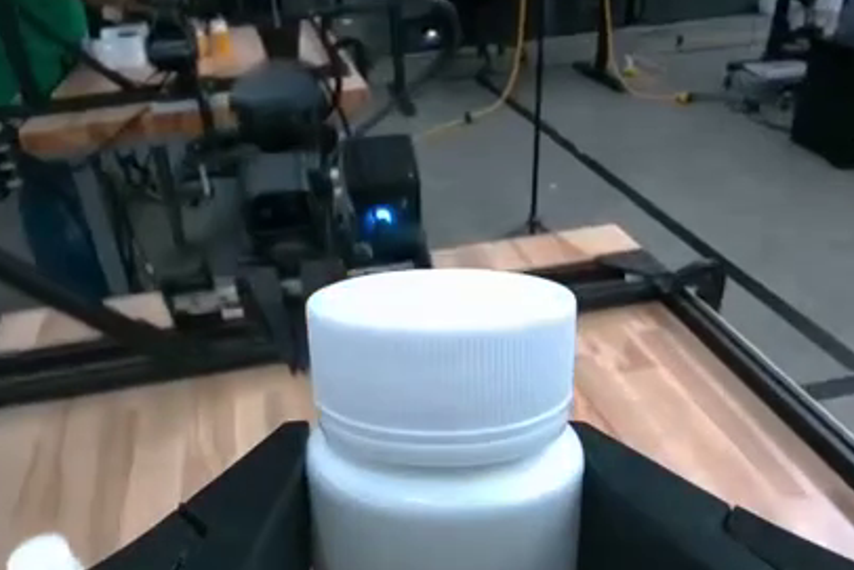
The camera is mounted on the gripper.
Relative to the jaws, the side-to-side position of the pill bottle at [442, 463] is 0.4 cm to the left.
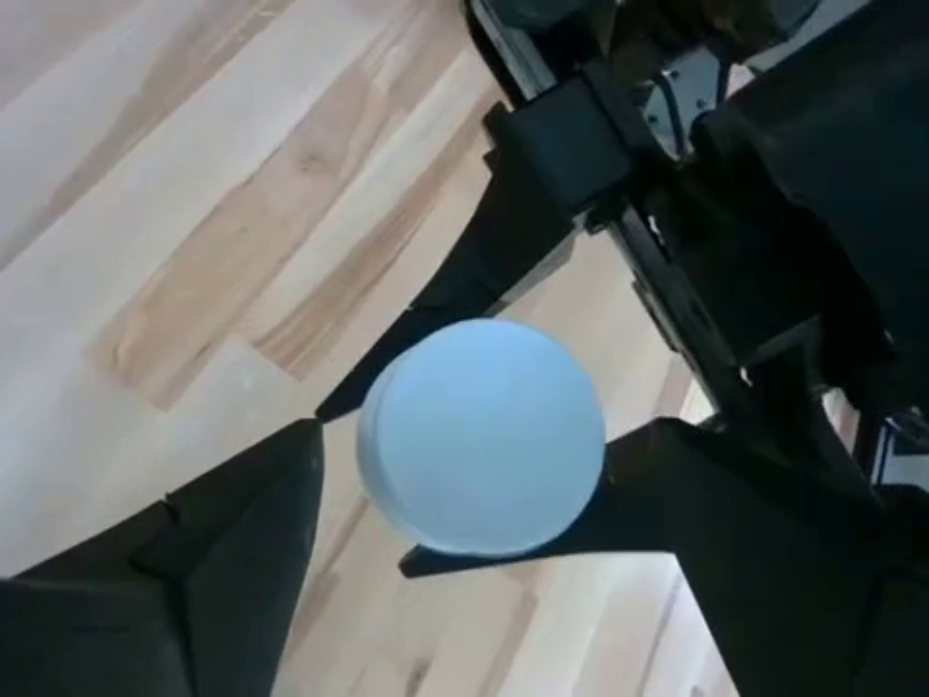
Relative to the jaws, the side-to-side position of the white cap at [482, 436] is 0.5 cm to the left.
